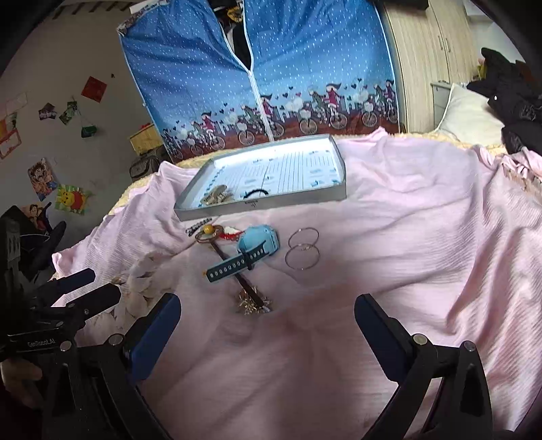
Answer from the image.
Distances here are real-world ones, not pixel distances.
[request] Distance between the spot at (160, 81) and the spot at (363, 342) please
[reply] ~1516 millimeters
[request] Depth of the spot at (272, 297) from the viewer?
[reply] ~212 millimeters
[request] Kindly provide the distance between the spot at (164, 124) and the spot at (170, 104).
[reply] ~154 millimeters
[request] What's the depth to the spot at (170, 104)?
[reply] ~1023 millimeters
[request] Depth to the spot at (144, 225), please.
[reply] ~418 millimeters
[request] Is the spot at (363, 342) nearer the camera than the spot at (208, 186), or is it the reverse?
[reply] the spot at (363, 342)
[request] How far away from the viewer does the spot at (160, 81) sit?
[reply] ~912 millimeters
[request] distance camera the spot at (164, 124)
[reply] ~1128 millimeters
